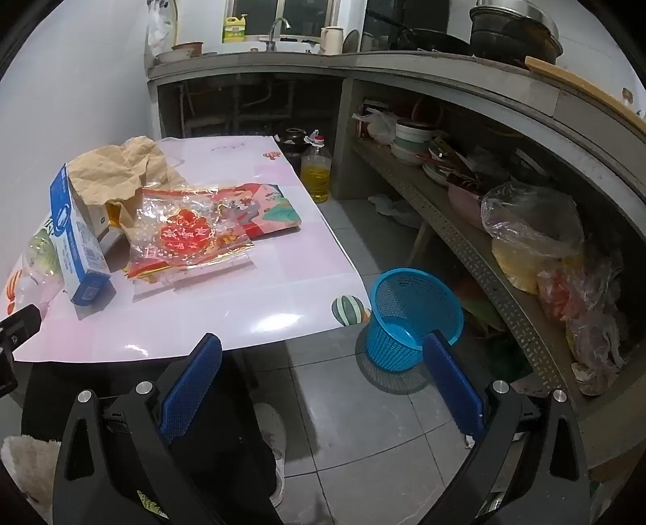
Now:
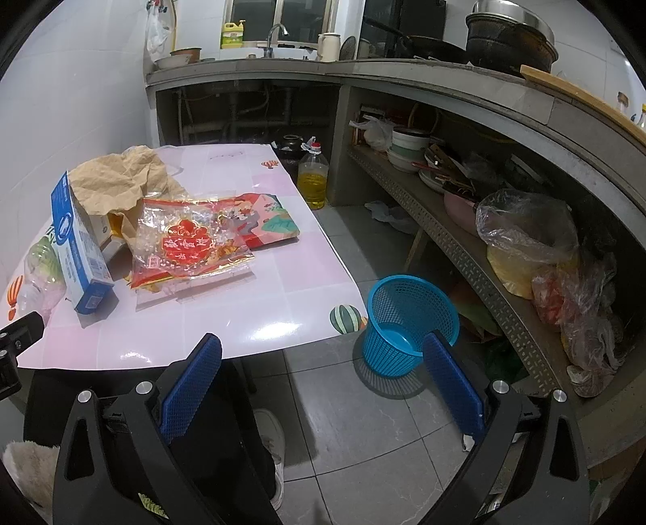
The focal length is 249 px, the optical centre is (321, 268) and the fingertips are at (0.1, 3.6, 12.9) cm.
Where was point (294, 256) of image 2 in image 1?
[295, 246]
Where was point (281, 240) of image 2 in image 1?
[282, 230]
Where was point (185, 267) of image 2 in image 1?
[183, 257]
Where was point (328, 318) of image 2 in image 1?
[329, 309]
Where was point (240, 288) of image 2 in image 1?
[240, 278]
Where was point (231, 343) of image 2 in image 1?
[232, 335]
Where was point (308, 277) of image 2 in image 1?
[310, 267]
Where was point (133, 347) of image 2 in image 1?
[131, 339]
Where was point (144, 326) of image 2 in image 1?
[142, 317]
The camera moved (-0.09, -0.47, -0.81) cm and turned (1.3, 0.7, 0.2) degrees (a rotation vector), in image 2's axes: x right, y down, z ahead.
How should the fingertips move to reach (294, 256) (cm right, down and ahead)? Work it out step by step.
In image 1: (295, 246)
Lens distortion: small
With the camera's turn undone = (295, 246) rotated by (-1.3, -0.7, -0.2) degrees = (292, 252)
Parallax in y = 252 - 256 = -4 px, too small to triangulate
Depth by eye ~ 27.9 cm
Right of the camera = (x - centre x) * depth / focal length = (294 - 321) * 27.9 / 249 = -3.0 cm
Down from the camera = (y - centre y) * depth / focal length = (256 - 268) * 27.9 / 249 = -1.3 cm
From the fingertips = (right, down, depth) - fingertips = (-3.0, -1.3, 27.9) - (0.1, 3.6, 12.9) = (-3.1, -4.9, 15.0) cm
If I closed now, would that point be between the fingertips? no
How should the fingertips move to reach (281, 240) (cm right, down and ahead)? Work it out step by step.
In image 1: (282, 230)
Lens distortion: small
With the camera's turn undone = (282, 230) rotated by (-1.3, -0.7, -0.2) degrees = (279, 236)
Parallax in y = 236 - 240 = -4 px, too small to triangulate
Depth by eye ~ 29.8 cm
Right of the camera = (x - centre x) * depth / focal length = (281 - 321) * 29.8 / 249 = -4.8 cm
Down from the camera = (y - centre y) * depth / focal length = (240 - 268) * 29.8 / 249 = -3.4 cm
From the fingertips = (right, down, depth) - fingertips = (-4.8, -3.4, 29.8) - (0.1, 3.6, 12.9) = (-4.9, -7.0, 16.9) cm
If I closed now, would that point be between the fingertips? no
